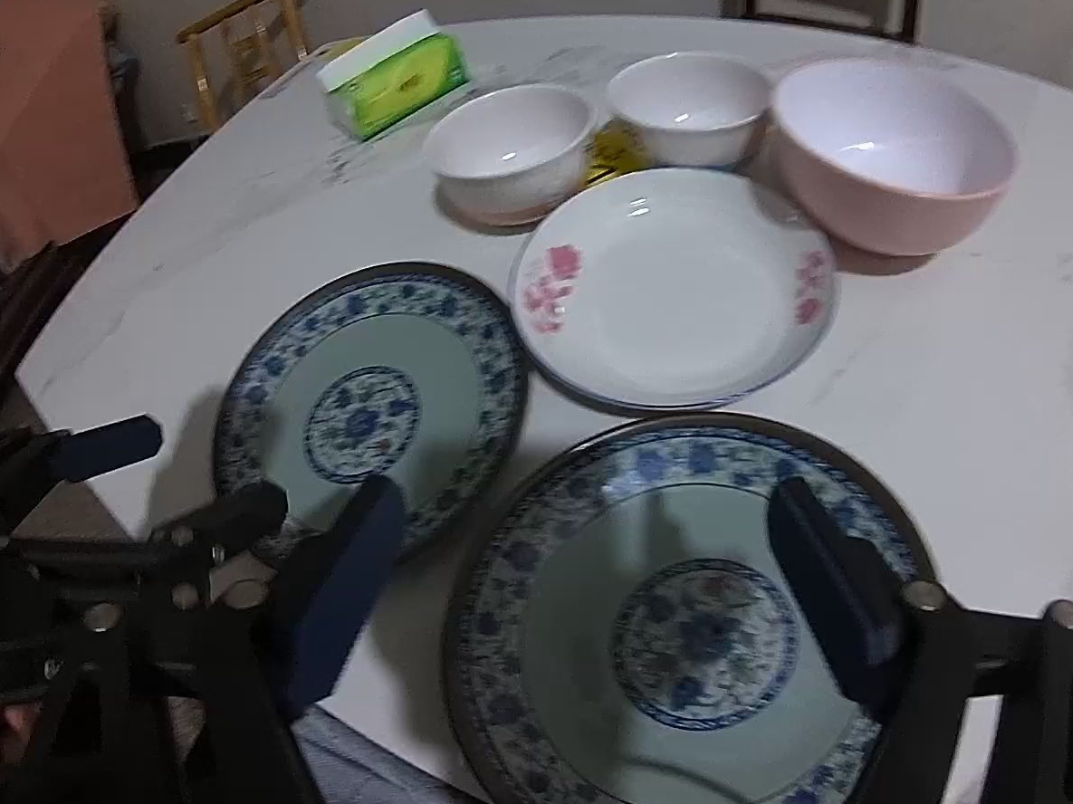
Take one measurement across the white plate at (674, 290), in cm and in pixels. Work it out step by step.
True span: about 17.1 cm
Edges: (509, 300), (837, 277)
Apparent span = sqrt((837 - 509)^2 + (300 - 277)^2) = 329 px
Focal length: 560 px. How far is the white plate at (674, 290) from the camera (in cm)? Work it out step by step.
Distance = focal length * true span / apparent span = 560 * 17.1 / 329 = 29.1 cm
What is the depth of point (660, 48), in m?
0.521
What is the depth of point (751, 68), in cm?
35.0
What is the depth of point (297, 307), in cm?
32.6
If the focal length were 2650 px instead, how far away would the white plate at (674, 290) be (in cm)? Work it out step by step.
Distance = focal length * true span / apparent span = 2650 * 17.1 / 329 = 137.7 cm
